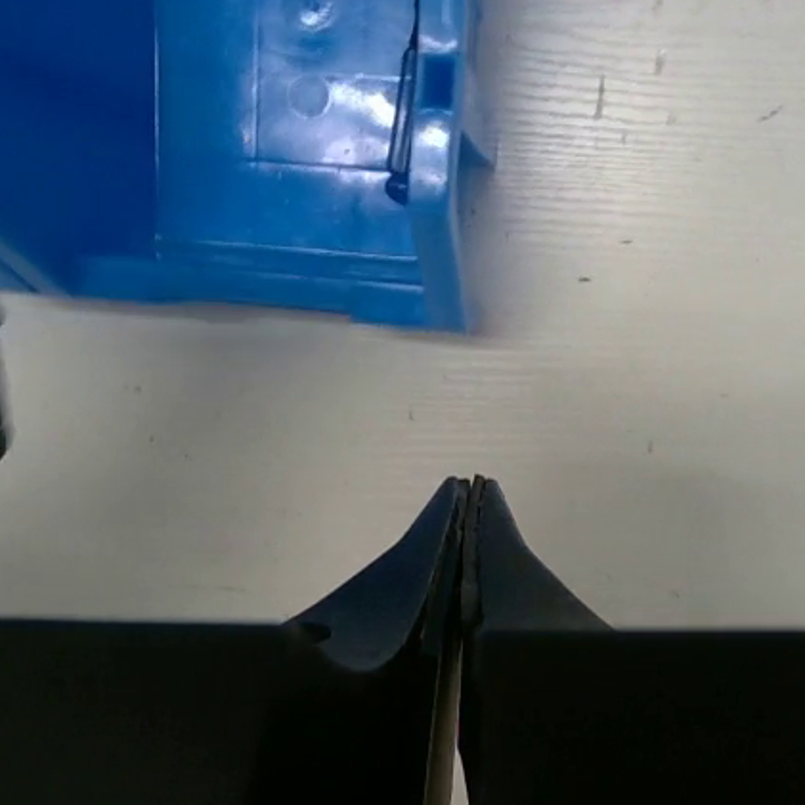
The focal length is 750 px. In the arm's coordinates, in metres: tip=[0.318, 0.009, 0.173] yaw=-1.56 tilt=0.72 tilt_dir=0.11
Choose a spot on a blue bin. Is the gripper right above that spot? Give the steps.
Blue bin: pixel (194, 123)
Where the gripper would land: (522, 387)
Gap right in the picture ≈ -0.130 m
Gap up in the picture ≈ 0.103 m
Picture right, in the arm's axes = (cos(yaw), sin(yaw)) = (cos(-1.56), sin(-1.56)) = (0.011, -1.000)
Picture up, in the arm's axes = (-sin(yaw), cos(yaw)) = (1.000, 0.011)
Move = gap right · picture right + gap up · picture up = -0.130 · (0.011, -1.000) + 0.103 · (1.000, 0.011) = (0.102, 0.131) m
Target = tip + move = (0.318, 0.009) + (0.102, 0.131) = (0.420, 0.140) m
Length of the move = √(0.102² + 0.131²) = 0.166 m
Lined up (within 0.02 m)? 0.166 ≥ 0.02, so no
